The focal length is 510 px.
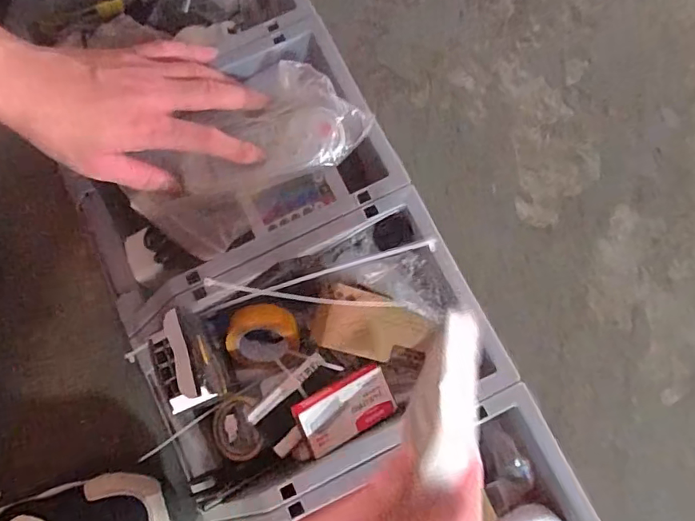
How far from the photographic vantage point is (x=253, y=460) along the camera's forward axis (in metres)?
0.384

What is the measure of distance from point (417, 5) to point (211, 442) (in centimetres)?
47.8

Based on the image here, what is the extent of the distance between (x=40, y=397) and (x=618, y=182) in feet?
1.914

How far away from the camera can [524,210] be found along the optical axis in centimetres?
50.6

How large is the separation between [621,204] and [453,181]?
16.5cm

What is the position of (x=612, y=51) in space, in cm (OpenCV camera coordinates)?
(27.5, -21.9, 55.8)

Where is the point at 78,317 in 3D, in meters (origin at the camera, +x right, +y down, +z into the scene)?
(-0.251, 0.053, 0.455)

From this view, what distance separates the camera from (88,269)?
0.458 meters

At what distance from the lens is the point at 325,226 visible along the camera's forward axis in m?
0.366

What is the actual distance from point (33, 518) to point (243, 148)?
0.313 metres

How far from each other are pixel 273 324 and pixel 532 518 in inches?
8.64

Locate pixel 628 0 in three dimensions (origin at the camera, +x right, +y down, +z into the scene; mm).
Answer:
(298, -279, 571)

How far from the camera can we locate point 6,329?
439 mm

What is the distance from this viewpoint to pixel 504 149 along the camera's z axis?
0.518 meters

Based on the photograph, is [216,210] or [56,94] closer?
[56,94]

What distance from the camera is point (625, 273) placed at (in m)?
0.500

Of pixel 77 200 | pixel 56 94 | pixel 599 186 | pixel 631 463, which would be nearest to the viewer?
pixel 56 94

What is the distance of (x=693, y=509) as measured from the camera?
0.468 m

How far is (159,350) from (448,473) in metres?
0.223

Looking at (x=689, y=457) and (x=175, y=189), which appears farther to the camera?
(x=689, y=457)

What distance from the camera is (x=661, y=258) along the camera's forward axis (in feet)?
1.667

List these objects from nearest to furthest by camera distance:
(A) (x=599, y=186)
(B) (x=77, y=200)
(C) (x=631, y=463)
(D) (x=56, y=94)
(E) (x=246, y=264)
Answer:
(D) (x=56, y=94) → (E) (x=246, y=264) → (B) (x=77, y=200) → (C) (x=631, y=463) → (A) (x=599, y=186)

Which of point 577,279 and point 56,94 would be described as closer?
point 56,94
